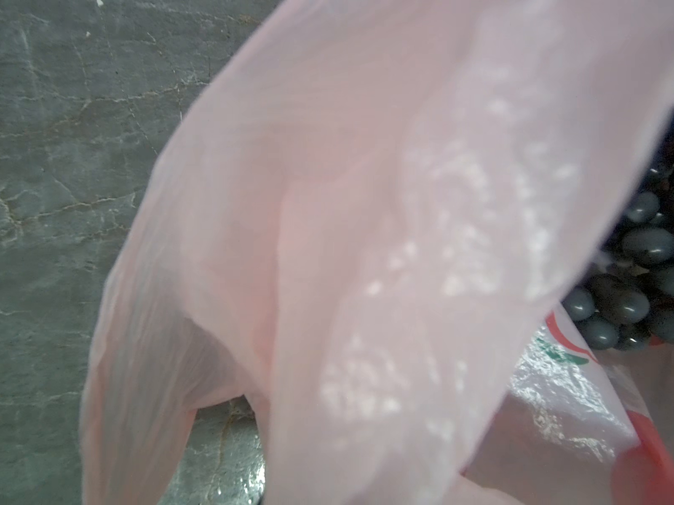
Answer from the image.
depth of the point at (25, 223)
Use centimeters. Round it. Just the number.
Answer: 11
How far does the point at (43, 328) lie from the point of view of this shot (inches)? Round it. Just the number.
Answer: 4
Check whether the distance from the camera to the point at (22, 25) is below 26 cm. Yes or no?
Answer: yes
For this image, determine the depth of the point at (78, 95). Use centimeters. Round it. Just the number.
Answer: 12
